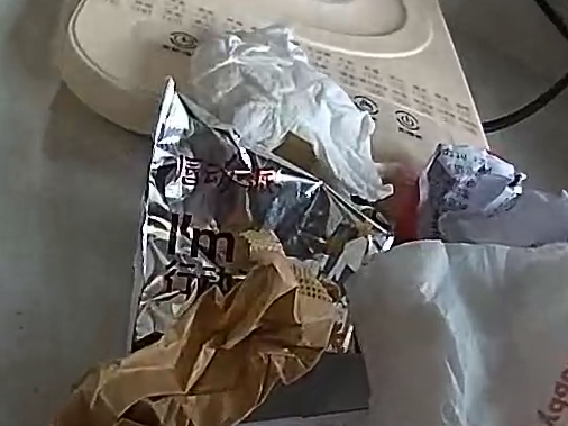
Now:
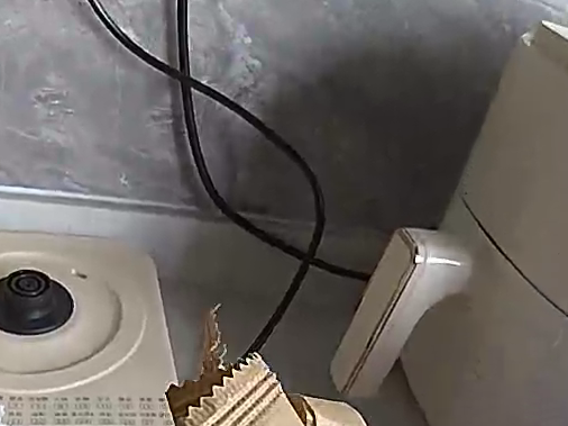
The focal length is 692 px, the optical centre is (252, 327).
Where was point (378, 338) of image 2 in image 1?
out of view
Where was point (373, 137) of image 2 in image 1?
out of view
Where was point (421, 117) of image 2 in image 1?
out of view
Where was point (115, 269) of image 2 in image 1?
out of view
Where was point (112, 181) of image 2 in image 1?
out of view
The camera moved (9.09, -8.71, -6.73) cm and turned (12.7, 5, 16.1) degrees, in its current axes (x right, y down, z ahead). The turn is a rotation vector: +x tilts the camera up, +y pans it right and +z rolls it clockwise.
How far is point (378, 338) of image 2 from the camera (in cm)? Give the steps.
In image 1: out of view, so can't triangulate
Depth by eye ≈ 38.0 cm
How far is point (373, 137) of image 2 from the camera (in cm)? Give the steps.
In image 1: out of view, so can't triangulate
Depth by eye ≈ 47.8 cm
